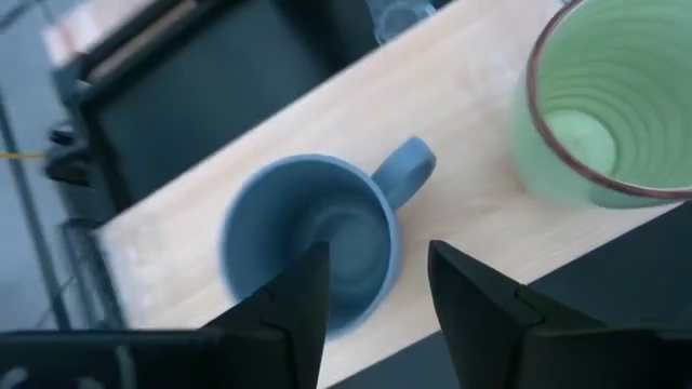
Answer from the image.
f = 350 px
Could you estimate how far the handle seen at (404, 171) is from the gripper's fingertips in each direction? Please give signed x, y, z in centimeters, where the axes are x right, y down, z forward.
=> (1.6, -3.1, 5.3)
